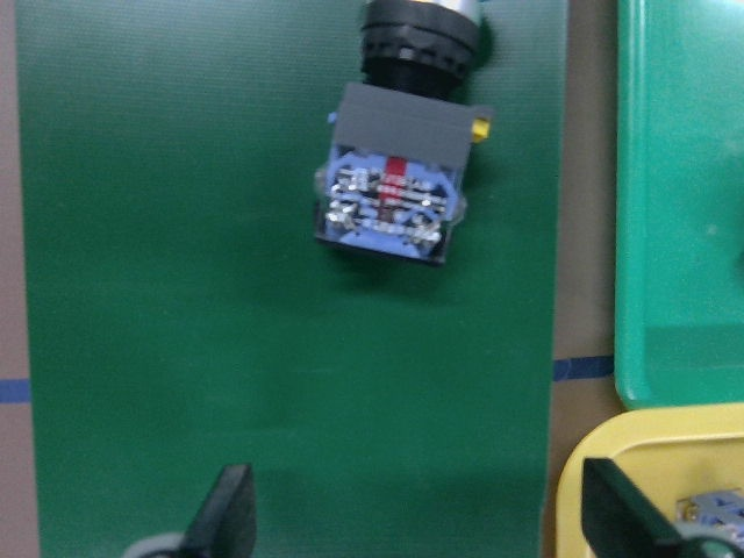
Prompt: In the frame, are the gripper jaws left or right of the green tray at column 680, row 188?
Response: left

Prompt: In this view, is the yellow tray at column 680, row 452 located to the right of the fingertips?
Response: yes

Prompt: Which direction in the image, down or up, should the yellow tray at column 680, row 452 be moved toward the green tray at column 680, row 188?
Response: up

